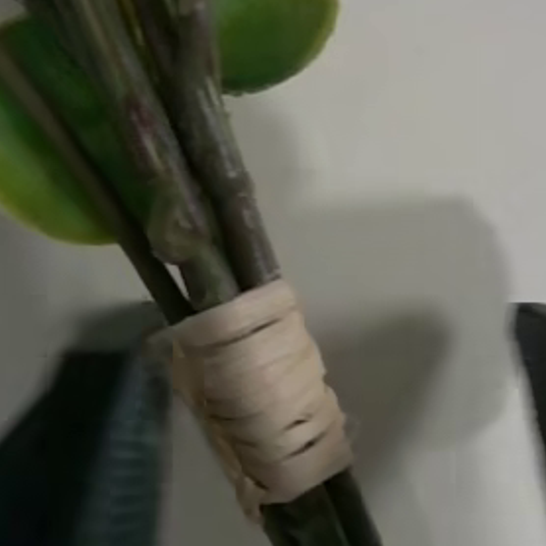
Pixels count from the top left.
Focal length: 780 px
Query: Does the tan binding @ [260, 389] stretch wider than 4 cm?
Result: No
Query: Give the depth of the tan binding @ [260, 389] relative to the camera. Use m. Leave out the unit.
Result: 0.086
